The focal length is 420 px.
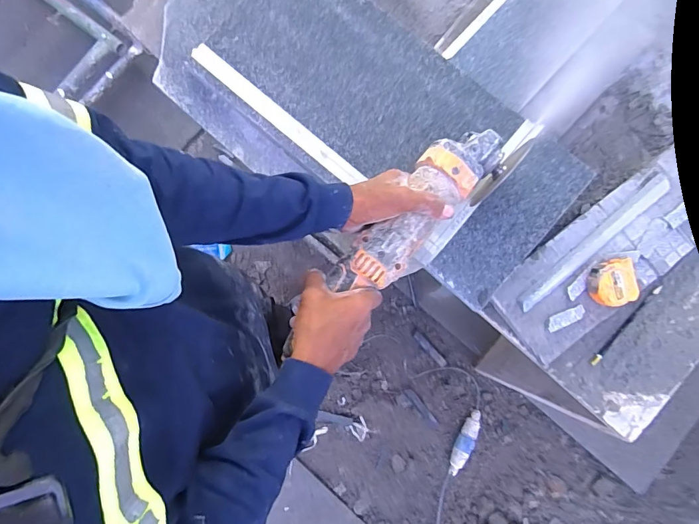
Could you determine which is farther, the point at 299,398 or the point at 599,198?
the point at 599,198

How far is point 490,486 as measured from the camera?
1.251 m

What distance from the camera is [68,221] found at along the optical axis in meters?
0.221

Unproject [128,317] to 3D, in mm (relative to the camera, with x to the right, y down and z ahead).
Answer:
(-165, 42, 316)

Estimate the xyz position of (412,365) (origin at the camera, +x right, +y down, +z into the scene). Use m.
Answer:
(0.192, 0.318, 1.301)

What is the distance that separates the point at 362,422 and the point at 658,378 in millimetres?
883

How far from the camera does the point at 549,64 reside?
596 millimetres

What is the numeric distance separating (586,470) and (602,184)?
0.986 m

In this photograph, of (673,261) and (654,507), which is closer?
(673,261)

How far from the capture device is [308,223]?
44.5 cm

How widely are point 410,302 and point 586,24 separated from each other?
0.856 metres

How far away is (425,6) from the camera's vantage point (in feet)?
2.149

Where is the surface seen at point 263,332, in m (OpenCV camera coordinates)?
(-0.120, 0.097, 0.586)

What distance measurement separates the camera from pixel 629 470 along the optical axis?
3.931ft

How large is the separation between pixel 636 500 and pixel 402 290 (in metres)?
0.891

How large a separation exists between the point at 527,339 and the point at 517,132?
0.282 meters

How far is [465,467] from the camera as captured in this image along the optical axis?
4.134ft

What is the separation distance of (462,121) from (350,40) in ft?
0.644

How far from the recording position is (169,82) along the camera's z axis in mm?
624

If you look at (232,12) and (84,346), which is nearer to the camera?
(84,346)

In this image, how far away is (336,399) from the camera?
1.307 meters

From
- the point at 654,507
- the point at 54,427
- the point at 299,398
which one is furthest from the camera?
the point at 654,507

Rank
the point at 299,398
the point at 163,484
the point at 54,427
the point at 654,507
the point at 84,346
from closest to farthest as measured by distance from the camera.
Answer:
the point at 54,427
the point at 84,346
the point at 163,484
the point at 299,398
the point at 654,507
